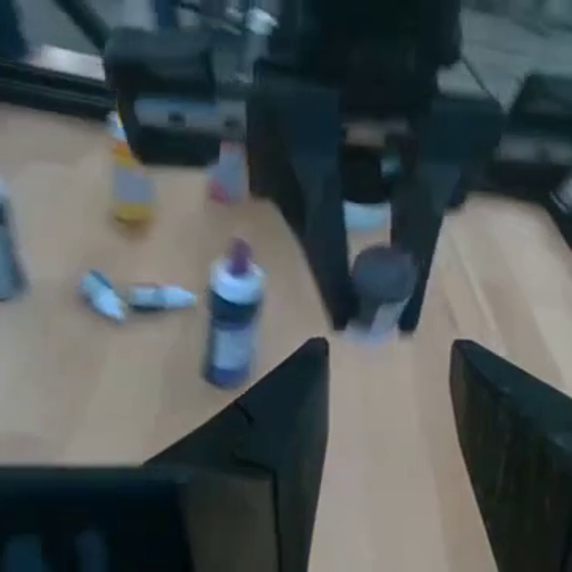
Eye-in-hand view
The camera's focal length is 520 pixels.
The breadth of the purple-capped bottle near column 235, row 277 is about thirty millimetres.
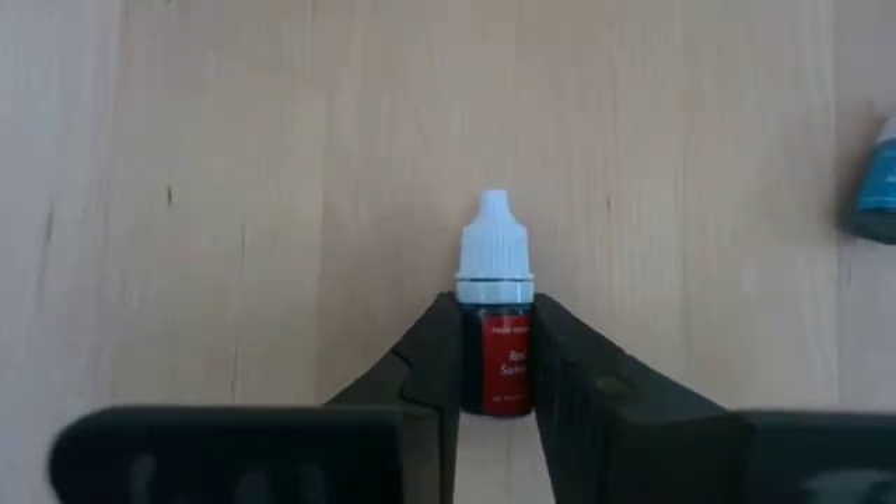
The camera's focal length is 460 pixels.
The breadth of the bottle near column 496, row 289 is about fifteen millimetres.
